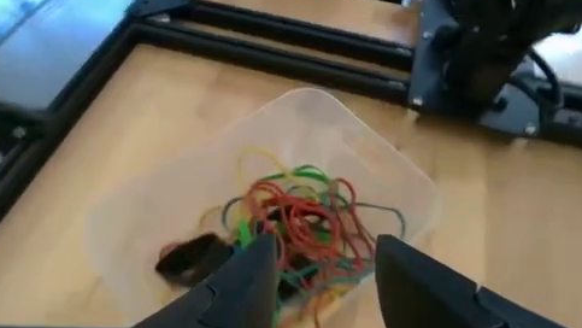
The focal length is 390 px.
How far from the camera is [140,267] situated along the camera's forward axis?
0.288 meters

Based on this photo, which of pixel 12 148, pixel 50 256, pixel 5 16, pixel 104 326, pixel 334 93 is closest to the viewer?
pixel 104 326

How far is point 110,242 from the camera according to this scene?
0.297 meters

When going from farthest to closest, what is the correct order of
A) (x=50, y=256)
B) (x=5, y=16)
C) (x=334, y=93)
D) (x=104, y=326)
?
(x=5, y=16) → (x=334, y=93) → (x=50, y=256) → (x=104, y=326)

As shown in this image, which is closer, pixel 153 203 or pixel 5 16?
pixel 153 203

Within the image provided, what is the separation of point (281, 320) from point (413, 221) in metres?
0.140

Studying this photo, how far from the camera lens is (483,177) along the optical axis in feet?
1.186

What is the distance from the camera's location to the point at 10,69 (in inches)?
64.73

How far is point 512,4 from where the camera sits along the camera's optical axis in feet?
0.994

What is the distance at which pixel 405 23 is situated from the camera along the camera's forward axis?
0.489 metres

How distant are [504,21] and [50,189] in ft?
1.288

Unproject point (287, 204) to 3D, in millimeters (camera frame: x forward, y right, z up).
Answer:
(282, -3, -30)

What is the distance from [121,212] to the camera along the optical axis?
0.314 metres

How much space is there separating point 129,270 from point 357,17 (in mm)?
389

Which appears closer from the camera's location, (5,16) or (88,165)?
(88,165)

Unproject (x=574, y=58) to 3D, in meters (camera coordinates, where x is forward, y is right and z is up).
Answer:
(0.445, 0.314, 0.116)

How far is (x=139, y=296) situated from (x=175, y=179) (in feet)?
0.339

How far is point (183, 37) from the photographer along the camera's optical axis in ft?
1.397

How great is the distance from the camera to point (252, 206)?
0.286 metres

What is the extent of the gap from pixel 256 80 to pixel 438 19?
221 millimetres

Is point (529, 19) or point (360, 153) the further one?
point (360, 153)

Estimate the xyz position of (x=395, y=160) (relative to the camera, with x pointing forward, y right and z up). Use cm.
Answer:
(36.5, 9.7, 0.2)

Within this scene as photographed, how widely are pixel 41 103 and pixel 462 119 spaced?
386 millimetres
